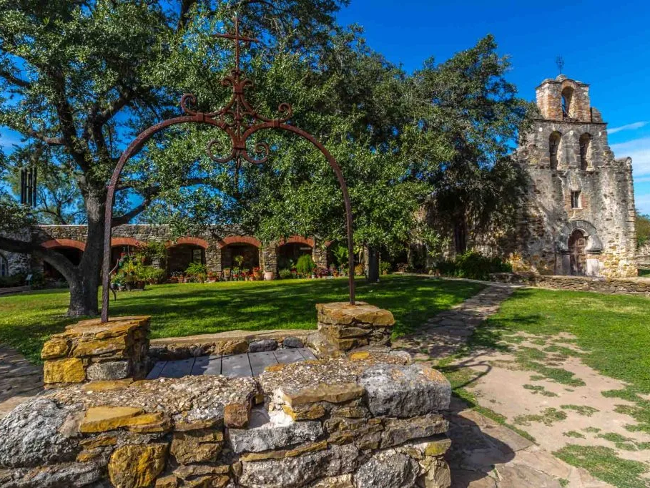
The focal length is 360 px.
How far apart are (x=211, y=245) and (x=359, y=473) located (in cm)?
1838

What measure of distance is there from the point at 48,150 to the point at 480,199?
52.3 ft

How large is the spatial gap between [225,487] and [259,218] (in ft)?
14.6

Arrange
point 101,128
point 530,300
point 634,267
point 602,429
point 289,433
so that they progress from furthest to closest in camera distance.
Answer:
1. point 634,267
2. point 530,300
3. point 101,128
4. point 602,429
5. point 289,433

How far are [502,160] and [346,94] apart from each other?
7.56 m

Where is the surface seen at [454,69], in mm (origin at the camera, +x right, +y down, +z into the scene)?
(4870, -6584, 13851)

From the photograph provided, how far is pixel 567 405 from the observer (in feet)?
13.0

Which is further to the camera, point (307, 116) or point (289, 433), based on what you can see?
point (307, 116)

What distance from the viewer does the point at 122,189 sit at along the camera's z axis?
814 cm

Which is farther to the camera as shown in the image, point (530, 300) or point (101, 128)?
point (530, 300)

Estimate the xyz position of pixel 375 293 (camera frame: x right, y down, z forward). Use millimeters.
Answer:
(1592, 1571, 11530)

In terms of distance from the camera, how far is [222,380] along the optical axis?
2.51m

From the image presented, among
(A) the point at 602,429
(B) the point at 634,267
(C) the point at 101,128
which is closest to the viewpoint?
(A) the point at 602,429

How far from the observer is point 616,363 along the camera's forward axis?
5172mm

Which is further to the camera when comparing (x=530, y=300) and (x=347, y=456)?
(x=530, y=300)

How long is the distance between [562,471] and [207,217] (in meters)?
5.98

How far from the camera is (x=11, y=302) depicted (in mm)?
11647

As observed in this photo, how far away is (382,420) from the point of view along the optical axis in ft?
7.99

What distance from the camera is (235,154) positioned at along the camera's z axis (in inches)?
133

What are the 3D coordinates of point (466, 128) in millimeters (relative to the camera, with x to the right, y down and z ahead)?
(5015, -4112, 13051)

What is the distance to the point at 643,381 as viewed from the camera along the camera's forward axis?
456cm

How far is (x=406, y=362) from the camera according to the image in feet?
9.70

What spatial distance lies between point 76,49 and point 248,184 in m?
3.70
